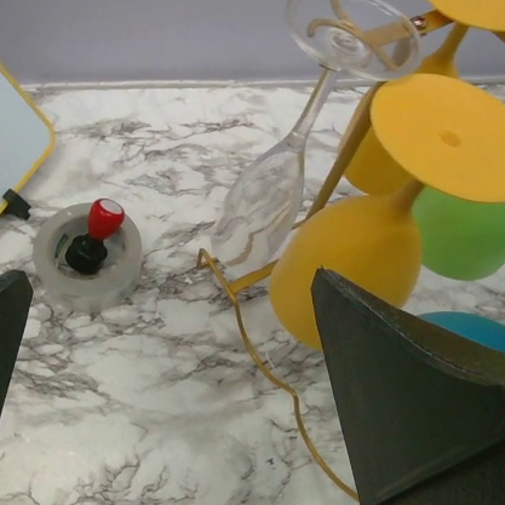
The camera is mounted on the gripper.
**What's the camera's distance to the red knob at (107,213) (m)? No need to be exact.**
0.47 m

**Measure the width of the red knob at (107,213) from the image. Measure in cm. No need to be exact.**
3 cm

